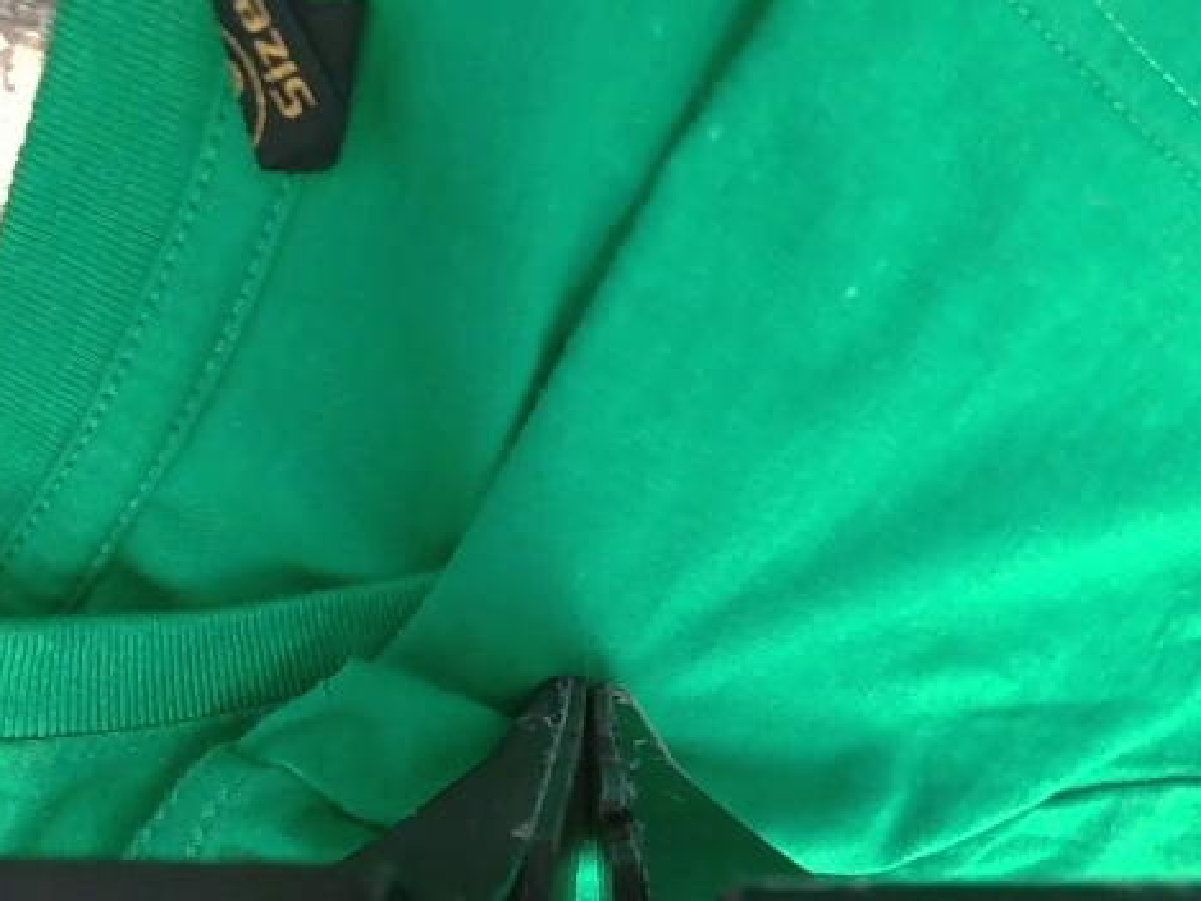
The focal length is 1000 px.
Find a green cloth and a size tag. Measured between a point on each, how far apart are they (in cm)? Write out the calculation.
Green cloth: pixel (864, 362), depth: about 13.4 cm
Size tag: pixel (290, 47), depth: about 9.9 cm
Gap across the image: about 7.1 cm
Depth gap = 13.4 - 9.9 = 3.5 cm
Distance = sqrt(gap across the image^2 + depth gap^2) = sqrt(7.1^2 + 3.5^2) = 7.9 cm
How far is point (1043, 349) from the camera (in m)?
0.142
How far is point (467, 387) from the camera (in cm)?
12.2
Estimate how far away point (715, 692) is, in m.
0.153
